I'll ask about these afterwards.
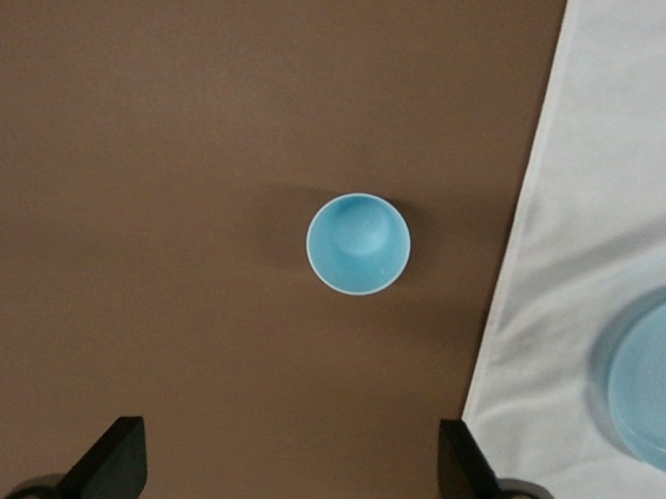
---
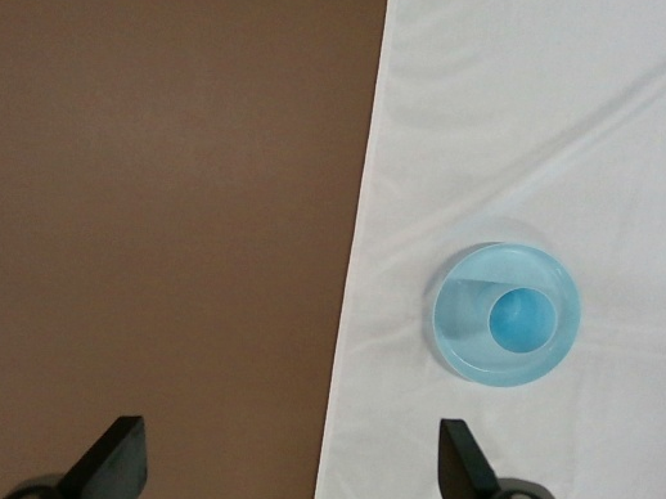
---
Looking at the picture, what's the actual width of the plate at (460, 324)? roughly 191 millimeters
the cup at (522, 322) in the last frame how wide I'd put it at 184 millimeters.
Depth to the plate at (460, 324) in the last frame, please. 632 millimeters or so.
